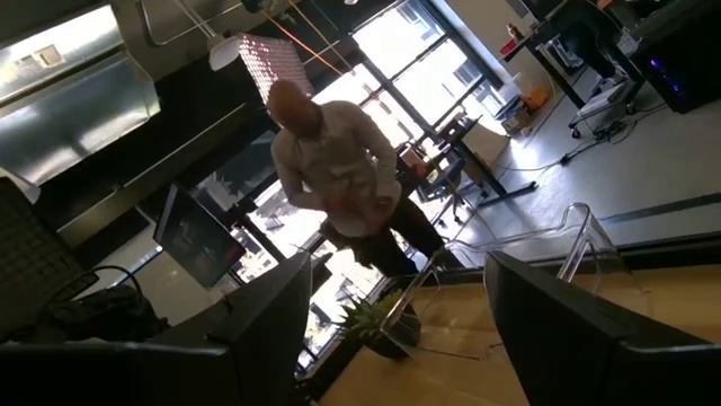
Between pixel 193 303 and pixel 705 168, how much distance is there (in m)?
3.74

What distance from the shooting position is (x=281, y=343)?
7.8 centimetres

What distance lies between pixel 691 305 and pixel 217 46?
2835 millimetres

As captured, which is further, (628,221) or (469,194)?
(469,194)

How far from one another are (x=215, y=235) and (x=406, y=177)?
178.7 centimetres

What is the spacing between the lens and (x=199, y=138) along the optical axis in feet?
11.36

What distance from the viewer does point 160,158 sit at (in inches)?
130.03

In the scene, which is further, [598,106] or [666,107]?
[598,106]

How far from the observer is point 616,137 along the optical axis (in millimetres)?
2817

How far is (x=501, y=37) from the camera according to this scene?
4277mm

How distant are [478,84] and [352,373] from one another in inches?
192.08

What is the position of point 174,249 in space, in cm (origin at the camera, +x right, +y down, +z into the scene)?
(-77.6, 18.4, 145.6)

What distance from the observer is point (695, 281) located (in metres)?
0.32

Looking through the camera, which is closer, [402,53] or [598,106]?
[598,106]

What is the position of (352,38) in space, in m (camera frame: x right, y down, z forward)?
(-0.186, -1.975, 4.359)

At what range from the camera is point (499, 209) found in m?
3.52

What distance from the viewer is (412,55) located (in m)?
4.69
